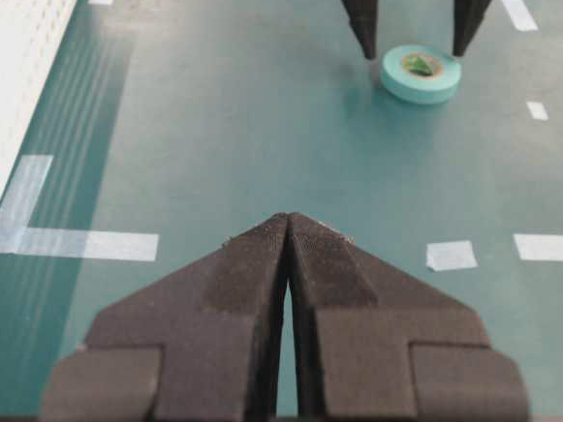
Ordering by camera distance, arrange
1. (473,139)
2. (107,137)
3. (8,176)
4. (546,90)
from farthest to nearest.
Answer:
(546,90) → (473,139) → (107,137) → (8,176)

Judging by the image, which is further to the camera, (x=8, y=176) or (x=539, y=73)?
(x=539, y=73)

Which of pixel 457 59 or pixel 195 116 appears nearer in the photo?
pixel 195 116

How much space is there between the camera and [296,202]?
0.36 m

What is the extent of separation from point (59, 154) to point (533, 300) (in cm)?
28.1

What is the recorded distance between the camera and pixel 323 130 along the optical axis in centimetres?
40.3

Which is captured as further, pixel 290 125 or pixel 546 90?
pixel 546 90

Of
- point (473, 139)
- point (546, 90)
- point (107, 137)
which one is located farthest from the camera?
point (546, 90)

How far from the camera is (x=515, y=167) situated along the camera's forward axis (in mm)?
393

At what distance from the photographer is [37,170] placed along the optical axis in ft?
1.17

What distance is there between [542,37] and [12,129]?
40.8cm

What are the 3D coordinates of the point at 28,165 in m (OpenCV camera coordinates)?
(-0.149, -0.027, 0.360)

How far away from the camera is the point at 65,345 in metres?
0.28

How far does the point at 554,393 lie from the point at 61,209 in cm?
26.9

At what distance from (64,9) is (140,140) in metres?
0.14

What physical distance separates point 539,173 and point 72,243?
0.28 metres

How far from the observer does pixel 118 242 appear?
32.8 centimetres

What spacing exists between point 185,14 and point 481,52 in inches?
9.18

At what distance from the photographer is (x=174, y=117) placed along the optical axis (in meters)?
0.40

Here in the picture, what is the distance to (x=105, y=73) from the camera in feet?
1.40

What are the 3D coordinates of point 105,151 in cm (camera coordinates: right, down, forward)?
(-10.7, -3.6, 37.4)

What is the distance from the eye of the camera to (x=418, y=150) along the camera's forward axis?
15.63 inches

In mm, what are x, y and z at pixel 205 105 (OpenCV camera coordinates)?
(-50, -70, 411)
